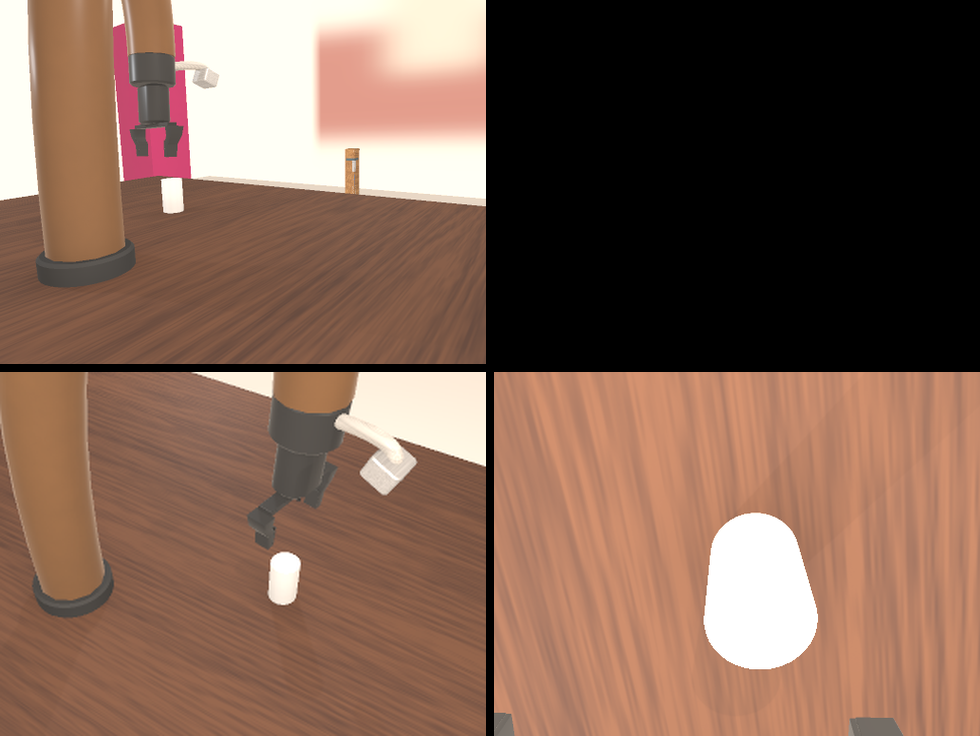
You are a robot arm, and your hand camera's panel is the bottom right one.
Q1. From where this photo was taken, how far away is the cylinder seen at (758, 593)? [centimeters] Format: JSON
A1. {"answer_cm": 16.7}

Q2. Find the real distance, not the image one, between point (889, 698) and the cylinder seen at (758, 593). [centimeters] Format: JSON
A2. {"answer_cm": 10.7}

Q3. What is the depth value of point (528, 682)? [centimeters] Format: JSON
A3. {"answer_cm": 23.9}

